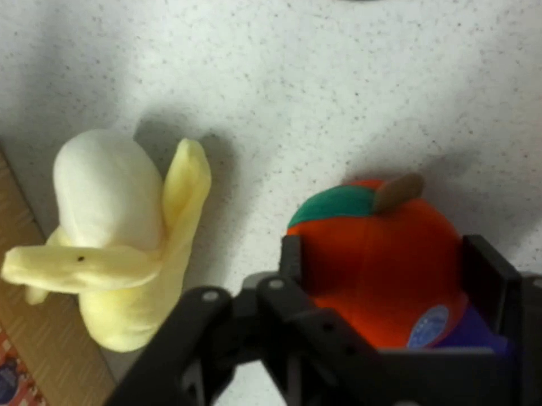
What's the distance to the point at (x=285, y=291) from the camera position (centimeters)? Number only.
11.8
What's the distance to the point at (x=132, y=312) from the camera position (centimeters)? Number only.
20.3
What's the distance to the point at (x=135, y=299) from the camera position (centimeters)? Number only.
20.0
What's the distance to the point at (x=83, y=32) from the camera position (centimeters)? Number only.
20.7
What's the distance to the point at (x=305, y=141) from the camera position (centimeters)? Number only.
19.9
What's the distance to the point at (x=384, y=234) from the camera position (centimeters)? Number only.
15.0
